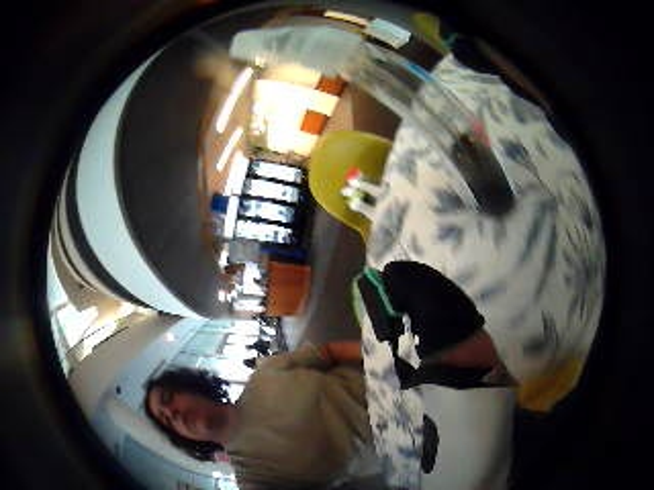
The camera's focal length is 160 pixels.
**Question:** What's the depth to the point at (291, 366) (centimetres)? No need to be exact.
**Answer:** 43

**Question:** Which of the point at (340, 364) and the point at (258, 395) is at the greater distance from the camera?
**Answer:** point at (340, 364)

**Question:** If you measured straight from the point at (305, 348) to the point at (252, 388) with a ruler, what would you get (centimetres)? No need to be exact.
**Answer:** 22

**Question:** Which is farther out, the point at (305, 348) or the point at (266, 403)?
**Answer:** point at (305, 348)

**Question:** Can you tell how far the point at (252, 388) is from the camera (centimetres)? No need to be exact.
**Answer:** 36

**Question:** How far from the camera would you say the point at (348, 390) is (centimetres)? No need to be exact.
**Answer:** 33

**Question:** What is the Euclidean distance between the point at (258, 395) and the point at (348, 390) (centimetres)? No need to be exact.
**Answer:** 24

